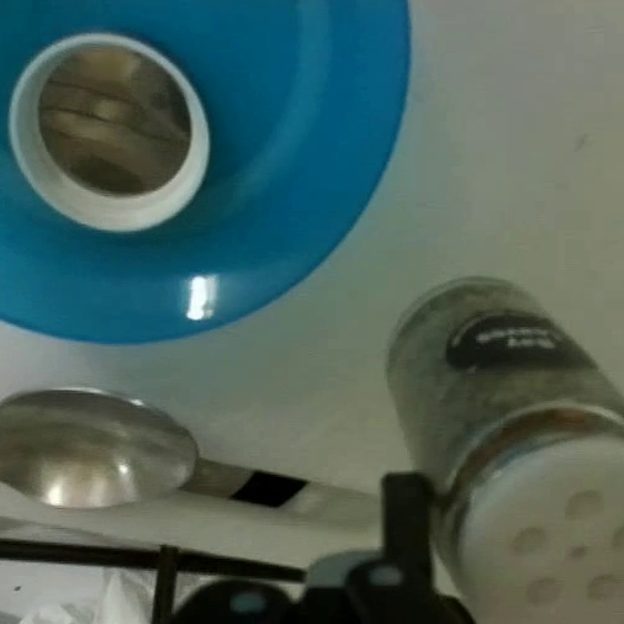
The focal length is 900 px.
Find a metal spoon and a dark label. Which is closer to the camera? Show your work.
Metal spoon: at (79, 445), depth ≈ 24.4 cm
Dark label: at (501, 337), depth ≈ 18.5 cm
Depths: 18.5 < 24.4
Closer: dark label
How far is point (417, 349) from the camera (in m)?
0.207
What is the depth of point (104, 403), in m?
0.241
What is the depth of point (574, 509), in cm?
14.7
